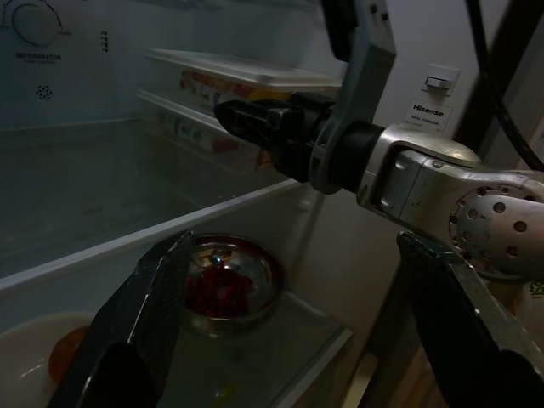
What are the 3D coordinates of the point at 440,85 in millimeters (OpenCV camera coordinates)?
(178, -125, 365)

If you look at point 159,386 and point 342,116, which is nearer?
point 159,386

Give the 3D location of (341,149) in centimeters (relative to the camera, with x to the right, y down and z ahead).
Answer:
(4.1, -3.3, 21.3)

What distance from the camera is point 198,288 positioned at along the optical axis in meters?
0.478

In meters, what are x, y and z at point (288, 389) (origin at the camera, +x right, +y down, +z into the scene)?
(0.016, 0.220, 0.401)

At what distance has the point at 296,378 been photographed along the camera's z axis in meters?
0.421

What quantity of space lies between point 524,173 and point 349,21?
0.427ft

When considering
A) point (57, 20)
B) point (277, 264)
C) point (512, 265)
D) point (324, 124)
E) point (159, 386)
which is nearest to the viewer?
point (159, 386)

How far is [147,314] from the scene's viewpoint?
0.232 feet

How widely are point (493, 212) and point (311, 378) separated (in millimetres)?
331

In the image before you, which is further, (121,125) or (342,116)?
(121,125)

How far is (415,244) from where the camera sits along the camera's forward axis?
0.096 metres

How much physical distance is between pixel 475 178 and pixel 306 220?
1.119ft

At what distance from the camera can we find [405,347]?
0.474 m

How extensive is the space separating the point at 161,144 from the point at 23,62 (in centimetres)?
17.2

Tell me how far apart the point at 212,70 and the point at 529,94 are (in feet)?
1.034

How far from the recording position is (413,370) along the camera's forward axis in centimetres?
46.9

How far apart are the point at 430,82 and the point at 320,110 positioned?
0.214 m

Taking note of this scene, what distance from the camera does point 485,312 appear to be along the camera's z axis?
70 mm

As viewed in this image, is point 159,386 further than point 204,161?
No

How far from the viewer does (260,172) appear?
402 millimetres

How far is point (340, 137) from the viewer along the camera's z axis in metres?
0.214

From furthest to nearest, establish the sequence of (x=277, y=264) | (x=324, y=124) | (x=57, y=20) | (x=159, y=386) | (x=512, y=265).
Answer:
1. (x=277, y=264)
2. (x=57, y=20)
3. (x=324, y=124)
4. (x=512, y=265)
5. (x=159, y=386)
